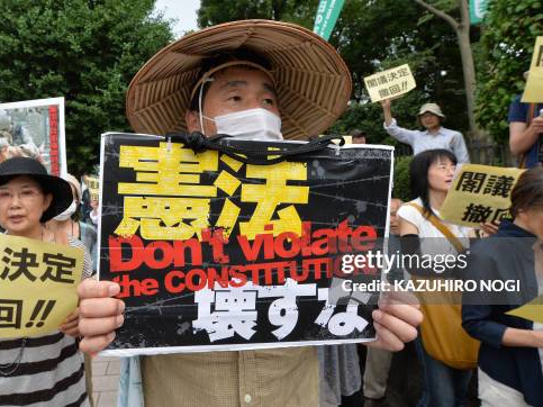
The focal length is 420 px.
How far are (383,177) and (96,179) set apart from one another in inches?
190

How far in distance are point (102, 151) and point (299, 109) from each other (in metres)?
1.06

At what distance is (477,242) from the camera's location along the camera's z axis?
6.25ft

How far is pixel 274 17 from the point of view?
16658 millimetres

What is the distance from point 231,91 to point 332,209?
62 cm

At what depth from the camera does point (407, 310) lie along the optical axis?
1186 millimetres

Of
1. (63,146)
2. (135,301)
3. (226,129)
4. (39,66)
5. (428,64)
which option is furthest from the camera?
(428,64)

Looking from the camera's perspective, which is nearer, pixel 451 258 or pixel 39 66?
pixel 451 258

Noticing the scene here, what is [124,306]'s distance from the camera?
1.13 meters

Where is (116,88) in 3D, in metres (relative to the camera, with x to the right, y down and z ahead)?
(-3.67, -2.72, 9.88)

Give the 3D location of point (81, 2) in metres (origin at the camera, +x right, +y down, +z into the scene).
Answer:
(-4.42, -4.67, 9.72)

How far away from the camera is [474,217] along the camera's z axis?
7.32 ft

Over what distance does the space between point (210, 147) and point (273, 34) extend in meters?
0.60

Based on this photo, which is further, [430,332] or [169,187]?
[430,332]

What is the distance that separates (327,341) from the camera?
124 cm

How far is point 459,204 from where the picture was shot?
2.22 metres

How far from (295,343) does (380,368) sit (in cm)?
216

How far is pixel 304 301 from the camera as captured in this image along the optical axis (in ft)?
4.04

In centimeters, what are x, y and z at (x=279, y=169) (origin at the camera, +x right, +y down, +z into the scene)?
(2, -10, 122)

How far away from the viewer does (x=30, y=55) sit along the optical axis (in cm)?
957

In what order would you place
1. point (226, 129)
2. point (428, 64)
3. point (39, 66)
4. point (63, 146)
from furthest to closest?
point (428, 64), point (39, 66), point (63, 146), point (226, 129)

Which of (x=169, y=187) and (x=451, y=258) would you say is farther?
(x=451, y=258)

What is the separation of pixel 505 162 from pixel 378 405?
375 centimetres
